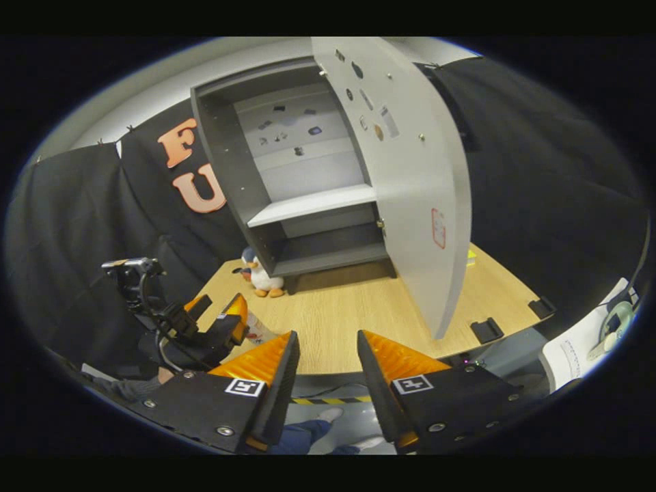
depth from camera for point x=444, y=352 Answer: 34.1 centimeters
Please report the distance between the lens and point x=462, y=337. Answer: 35.2 centimeters
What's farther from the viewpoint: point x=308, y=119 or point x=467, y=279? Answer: point x=308, y=119
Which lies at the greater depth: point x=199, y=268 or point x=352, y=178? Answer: point x=199, y=268
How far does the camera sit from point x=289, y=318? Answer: 59.0 centimeters
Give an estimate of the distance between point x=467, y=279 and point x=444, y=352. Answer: 28.9 centimeters
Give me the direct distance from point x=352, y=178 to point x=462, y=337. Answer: 79.2 centimeters
